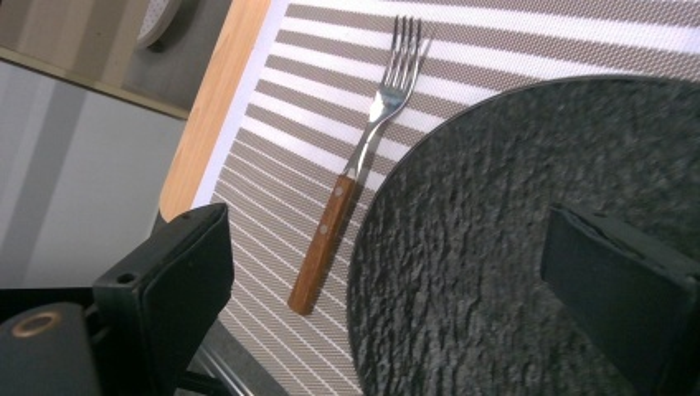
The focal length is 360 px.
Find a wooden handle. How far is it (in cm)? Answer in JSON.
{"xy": [319, 253], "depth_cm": 23.4}
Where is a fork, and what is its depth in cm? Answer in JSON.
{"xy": [400, 78], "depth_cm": 23.2}
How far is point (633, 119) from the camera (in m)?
0.146
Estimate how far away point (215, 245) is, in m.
0.082
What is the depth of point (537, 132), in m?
0.167
